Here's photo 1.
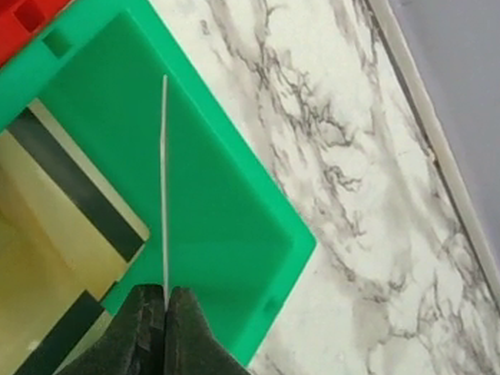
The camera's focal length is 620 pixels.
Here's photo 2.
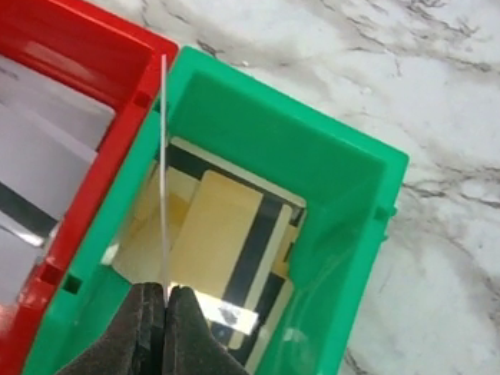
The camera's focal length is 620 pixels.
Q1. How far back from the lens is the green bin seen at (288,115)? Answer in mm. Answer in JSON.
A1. {"answer_mm": 296}

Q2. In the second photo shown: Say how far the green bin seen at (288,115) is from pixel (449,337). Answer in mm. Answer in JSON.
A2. {"answer_mm": 170}

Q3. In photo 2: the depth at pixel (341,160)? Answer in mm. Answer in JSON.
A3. {"answer_mm": 313}

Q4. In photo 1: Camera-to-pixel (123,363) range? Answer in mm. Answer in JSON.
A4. {"answer_mm": 91}

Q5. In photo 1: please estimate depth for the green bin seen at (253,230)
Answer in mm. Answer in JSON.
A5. {"answer_mm": 227}

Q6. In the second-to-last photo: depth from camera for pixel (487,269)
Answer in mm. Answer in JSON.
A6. {"answer_mm": 505}

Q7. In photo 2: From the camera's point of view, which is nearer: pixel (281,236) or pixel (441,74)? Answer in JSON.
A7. {"answer": "pixel (281,236)"}

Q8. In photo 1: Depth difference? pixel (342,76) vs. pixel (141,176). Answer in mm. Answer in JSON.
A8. {"answer_mm": 150}

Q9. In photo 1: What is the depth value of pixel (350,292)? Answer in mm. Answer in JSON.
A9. {"answer_mm": 377}

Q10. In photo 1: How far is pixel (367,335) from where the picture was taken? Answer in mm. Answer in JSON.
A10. {"answer_mm": 385}

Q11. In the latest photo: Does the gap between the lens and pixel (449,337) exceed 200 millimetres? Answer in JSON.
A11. {"answer": true}

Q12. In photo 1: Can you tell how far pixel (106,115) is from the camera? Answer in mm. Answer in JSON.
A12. {"answer_mm": 221}

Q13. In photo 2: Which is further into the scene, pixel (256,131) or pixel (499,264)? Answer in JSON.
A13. {"answer": "pixel (499,264)"}

